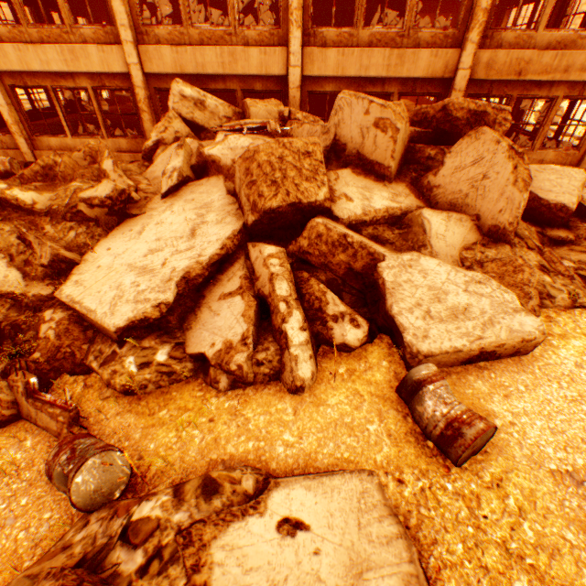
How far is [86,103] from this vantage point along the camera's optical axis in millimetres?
19844

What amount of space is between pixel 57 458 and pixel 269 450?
2256 mm

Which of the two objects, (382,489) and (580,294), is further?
(580,294)

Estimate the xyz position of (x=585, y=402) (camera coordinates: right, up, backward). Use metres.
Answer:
(3.35, -1.25, -3.35)

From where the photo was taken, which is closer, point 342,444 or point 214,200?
point 342,444

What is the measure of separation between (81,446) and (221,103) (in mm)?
8870

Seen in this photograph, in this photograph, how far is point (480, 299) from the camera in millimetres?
3848

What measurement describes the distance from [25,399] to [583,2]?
6706 centimetres

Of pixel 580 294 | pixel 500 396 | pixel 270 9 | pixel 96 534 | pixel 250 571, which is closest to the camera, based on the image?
pixel 250 571

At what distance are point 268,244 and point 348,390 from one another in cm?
292

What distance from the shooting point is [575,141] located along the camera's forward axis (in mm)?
15742

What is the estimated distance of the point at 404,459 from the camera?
9.50ft

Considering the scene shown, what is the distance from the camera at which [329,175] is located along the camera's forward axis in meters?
5.82

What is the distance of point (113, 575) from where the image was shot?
2.04m

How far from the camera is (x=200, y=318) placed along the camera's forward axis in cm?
455

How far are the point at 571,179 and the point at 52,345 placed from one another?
1054cm

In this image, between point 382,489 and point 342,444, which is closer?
point 382,489

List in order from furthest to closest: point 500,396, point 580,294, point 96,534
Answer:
point 580,294 > point 500,396 > point 96,534

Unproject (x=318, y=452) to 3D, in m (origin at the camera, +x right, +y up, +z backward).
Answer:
(0.26, -1.64, -3.01)

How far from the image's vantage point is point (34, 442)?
12.3ft

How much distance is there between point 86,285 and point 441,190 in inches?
269

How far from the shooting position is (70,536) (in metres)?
2.59

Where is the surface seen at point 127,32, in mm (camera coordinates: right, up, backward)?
(-4874, 7682, -8641)
